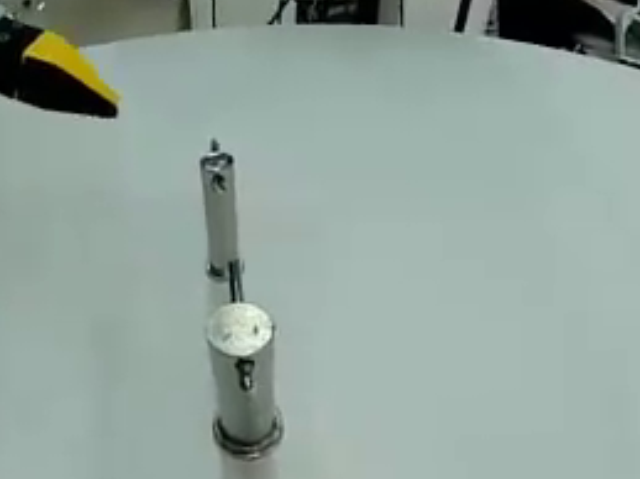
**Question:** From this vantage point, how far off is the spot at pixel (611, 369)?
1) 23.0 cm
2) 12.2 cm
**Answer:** 1

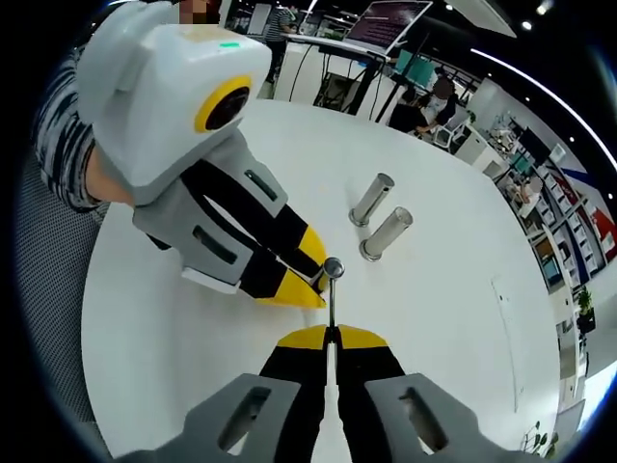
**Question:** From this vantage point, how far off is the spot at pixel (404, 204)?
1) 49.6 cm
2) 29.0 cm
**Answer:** 2

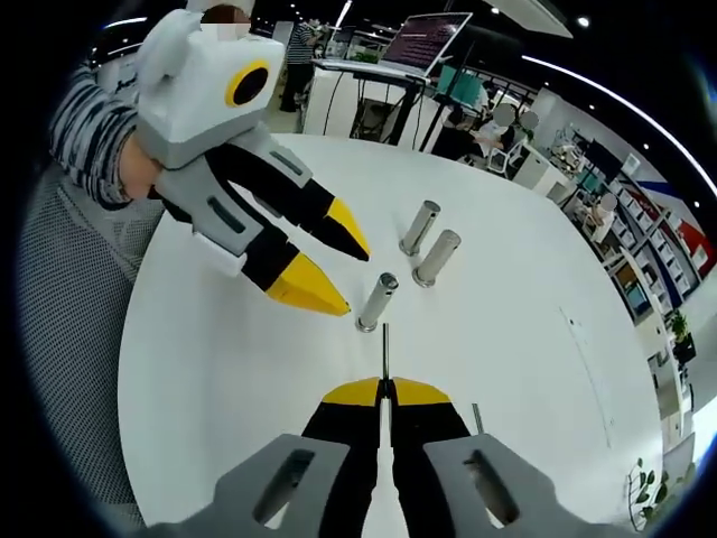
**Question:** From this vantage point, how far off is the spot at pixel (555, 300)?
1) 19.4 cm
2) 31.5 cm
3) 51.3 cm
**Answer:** 2

